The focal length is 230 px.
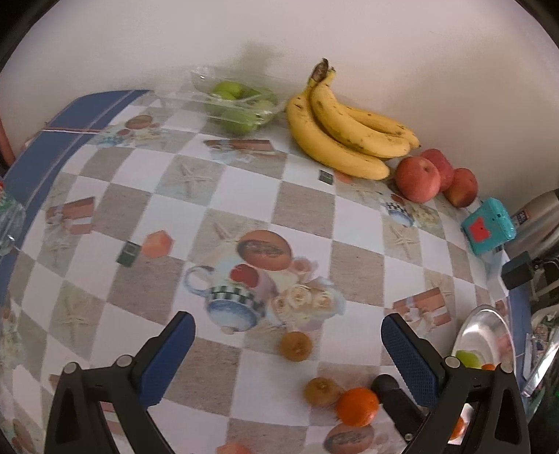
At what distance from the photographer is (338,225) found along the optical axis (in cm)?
24.4

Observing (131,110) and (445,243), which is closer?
(445,243)

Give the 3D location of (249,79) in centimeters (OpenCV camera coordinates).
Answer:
(-5.4, -26.0, 33.0)

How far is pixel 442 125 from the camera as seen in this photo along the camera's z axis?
314mm

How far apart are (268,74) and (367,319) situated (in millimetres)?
395

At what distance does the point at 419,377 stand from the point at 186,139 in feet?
1.088

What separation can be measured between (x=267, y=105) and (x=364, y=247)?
0.705ft

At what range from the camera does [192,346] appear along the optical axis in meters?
0.153

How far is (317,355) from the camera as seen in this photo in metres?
0.169

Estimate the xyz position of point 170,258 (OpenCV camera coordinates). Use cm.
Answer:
(-10.0, 2.7, 18.8)

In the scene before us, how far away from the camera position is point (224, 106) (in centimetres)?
25.0

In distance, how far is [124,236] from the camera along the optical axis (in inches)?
7.36

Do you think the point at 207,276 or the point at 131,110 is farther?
the point at 131,110

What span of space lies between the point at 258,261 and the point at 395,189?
0.802ft

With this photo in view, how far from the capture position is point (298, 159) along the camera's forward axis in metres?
0.289

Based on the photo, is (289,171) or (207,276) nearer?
(207,276)

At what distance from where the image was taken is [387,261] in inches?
9.21
